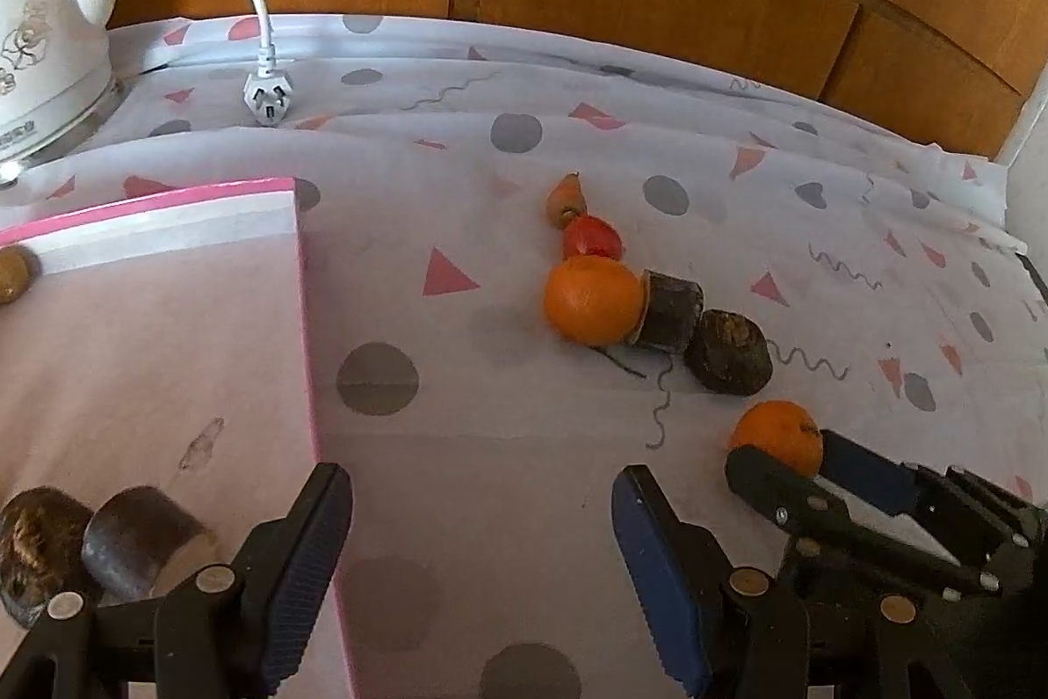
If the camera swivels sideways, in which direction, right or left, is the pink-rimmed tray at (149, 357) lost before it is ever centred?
right
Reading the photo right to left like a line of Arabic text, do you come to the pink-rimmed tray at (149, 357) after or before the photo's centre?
after
